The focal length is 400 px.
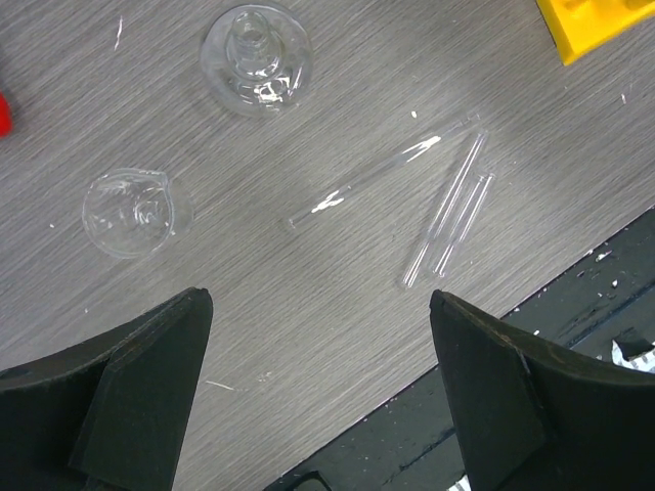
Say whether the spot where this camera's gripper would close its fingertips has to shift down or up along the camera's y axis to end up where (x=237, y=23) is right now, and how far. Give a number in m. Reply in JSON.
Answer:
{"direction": "up", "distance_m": 0.150}

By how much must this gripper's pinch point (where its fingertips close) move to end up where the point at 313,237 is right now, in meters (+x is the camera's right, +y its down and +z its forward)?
(-0.009, -0.026, 0.186)

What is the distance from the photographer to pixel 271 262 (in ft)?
1.097

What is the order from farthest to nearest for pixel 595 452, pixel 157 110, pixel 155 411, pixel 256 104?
pixel 157 110, pixel 256 104, pixel 155 411, pixel 595 452

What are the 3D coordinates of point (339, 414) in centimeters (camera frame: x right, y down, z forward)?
(0.9, 14.7, 35.3)

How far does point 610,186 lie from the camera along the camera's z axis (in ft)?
1.154

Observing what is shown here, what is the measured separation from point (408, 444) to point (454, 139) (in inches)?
10.69

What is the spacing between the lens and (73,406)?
0.067 meters

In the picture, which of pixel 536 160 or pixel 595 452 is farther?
pixel 536 160

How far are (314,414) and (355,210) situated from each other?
0.182 m

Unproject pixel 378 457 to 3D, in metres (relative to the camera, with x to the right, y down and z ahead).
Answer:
(0.045, 0.189, 0.359)

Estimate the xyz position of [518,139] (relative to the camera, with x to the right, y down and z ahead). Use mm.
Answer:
(162, -92, 341)

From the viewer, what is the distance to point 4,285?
0.319m

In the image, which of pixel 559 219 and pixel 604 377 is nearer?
pixel 604 377

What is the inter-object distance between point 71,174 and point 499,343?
339 millimetres

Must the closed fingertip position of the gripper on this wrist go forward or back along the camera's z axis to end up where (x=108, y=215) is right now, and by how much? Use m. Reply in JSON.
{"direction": "forward", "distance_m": 0.105}

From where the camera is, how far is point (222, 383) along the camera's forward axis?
342 millimetres

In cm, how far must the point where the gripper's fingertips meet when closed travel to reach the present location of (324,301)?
19.4

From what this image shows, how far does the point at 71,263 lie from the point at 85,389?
0.985 ft

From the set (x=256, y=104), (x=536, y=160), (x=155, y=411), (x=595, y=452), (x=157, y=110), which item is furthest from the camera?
(x=536, y=160)

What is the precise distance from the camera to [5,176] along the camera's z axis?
311 mm

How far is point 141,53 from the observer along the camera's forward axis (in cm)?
31.0

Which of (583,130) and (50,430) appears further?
(583,130)

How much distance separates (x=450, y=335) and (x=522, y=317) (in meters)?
0.272

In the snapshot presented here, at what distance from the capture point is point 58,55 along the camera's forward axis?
0.305 metres

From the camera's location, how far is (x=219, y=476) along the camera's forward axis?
1.148 ft

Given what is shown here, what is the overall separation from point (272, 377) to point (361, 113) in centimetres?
23.5
